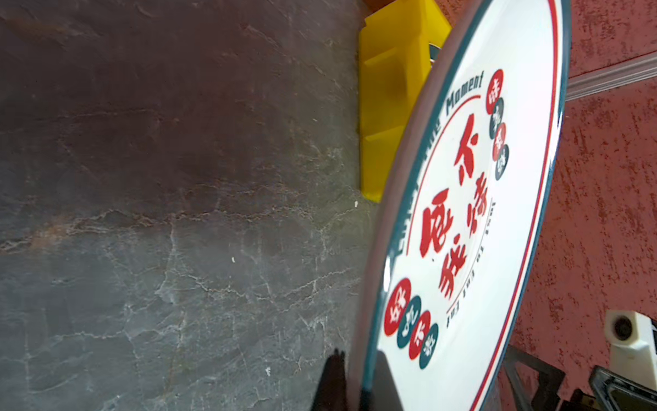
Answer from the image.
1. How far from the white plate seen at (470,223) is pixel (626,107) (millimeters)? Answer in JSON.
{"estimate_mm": 763}
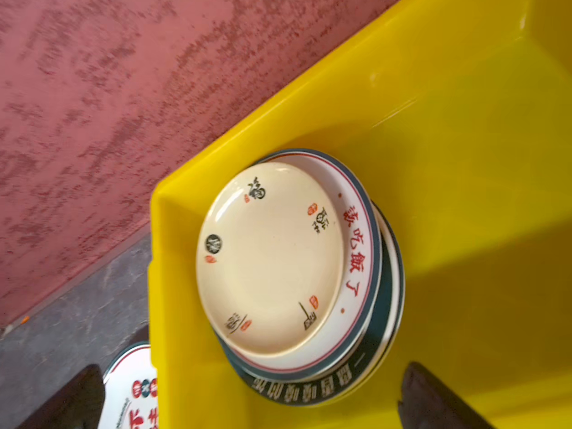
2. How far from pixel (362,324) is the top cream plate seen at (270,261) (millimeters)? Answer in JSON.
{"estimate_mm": 84}
